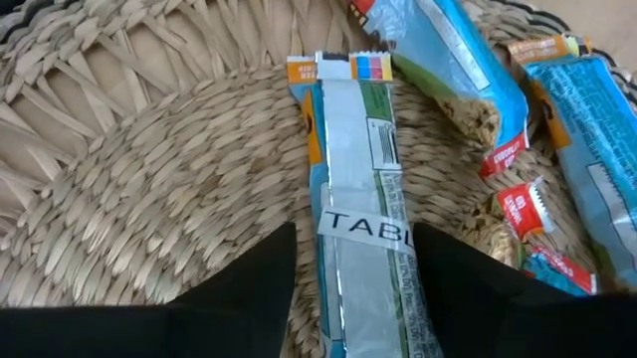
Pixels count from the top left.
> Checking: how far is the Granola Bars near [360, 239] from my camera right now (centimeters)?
9.7 cm
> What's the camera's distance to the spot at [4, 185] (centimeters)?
11.8 cm
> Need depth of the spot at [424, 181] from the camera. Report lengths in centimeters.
13.1 cm
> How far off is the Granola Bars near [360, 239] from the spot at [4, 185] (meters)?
0.132 m
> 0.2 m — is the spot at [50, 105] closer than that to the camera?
yes
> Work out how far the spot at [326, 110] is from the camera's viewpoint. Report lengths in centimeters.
11.2 cm
